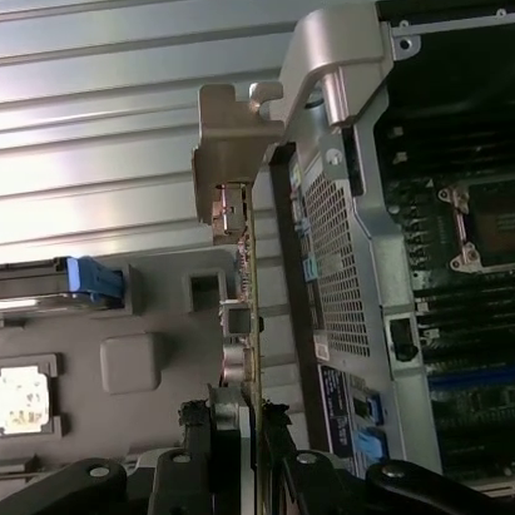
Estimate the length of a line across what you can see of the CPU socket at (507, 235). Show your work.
Physical span ≈ 7.1 cm
Opposite edges: (497, 179), (513, 268)
Span in the image = √((513 − 497)² + (268 − 179)²) = 90 px
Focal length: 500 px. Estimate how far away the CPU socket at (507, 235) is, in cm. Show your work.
Depth = focal length × physical span ÷ span in the image = 500 × 7.1 ÷ 90 = 39.4 cm
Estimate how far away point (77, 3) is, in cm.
42.2
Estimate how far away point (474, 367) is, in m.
0.377
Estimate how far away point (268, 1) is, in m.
0.419
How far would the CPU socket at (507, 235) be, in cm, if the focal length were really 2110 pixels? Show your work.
Depth = focal length × physical span ÷ span in the image = 2110 × 7.1 ÷ 90 = 166.5 cm
